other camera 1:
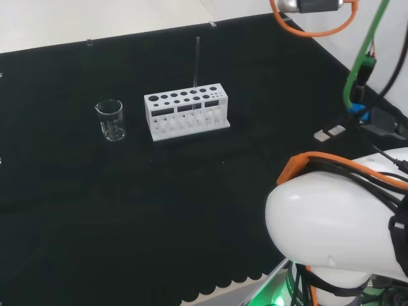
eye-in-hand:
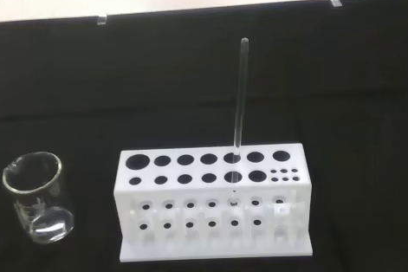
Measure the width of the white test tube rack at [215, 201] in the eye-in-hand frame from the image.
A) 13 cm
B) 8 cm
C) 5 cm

A

